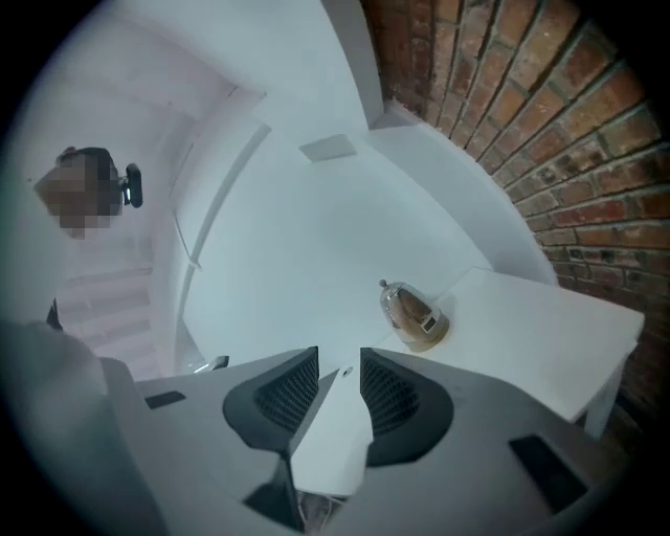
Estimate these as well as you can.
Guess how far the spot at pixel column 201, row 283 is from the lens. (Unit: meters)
1.171m
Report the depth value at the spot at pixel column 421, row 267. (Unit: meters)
0.602m
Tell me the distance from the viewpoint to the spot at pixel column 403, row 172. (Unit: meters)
0.449m
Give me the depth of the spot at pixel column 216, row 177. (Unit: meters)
0.886m
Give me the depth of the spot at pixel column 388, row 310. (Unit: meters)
0.437m
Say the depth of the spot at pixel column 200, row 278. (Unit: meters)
1.169m
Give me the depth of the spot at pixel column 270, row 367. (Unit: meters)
0.073m
